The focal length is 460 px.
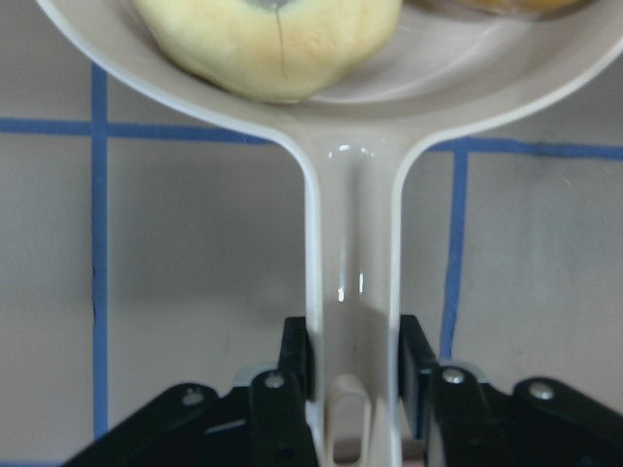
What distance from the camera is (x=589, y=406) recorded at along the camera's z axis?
3.92 inches

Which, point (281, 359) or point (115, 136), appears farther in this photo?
point (115, 136)

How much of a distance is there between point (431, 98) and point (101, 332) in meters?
0.259

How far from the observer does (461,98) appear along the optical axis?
0.583 ft

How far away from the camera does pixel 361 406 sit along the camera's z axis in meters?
0.149

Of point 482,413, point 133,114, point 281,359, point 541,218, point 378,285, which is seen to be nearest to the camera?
point 482,413

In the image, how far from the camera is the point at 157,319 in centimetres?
30.9

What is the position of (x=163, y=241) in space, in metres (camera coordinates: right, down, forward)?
(-0.105, 0.006, 0.304)

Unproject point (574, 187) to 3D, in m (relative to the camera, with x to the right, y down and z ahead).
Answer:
(0.178, -0.032, 0.317)

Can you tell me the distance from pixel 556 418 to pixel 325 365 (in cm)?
7.0

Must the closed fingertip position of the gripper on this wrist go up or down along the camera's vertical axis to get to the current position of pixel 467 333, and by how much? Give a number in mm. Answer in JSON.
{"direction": "down", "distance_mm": 33}

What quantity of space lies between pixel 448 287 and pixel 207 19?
0.234m

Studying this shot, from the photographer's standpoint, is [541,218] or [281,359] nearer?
[281,359]

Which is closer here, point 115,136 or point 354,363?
point 354,363

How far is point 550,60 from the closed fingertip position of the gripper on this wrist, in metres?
0.126

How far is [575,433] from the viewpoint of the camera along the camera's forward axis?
9.2 cm

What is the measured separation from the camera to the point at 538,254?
32.0cm

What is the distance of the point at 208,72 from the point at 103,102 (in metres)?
0.166

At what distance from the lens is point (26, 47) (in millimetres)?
290

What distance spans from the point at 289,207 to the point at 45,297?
0.572 feet

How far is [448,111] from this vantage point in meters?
0.166

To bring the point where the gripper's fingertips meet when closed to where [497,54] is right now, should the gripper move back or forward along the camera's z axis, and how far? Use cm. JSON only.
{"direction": "forward", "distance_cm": 3.3}

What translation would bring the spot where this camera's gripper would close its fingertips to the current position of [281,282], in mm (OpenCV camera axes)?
(-37, -4, 152)

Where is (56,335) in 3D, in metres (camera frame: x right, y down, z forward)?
(-0.177, 0.070, 0.306)

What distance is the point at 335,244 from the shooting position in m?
0.148

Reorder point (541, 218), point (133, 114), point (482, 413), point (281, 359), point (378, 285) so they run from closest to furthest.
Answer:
point (482, 413) < point (281, 359) < point (378, 285) < point (133, 114) < point (541, 218)

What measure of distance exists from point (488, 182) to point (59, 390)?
326 mm
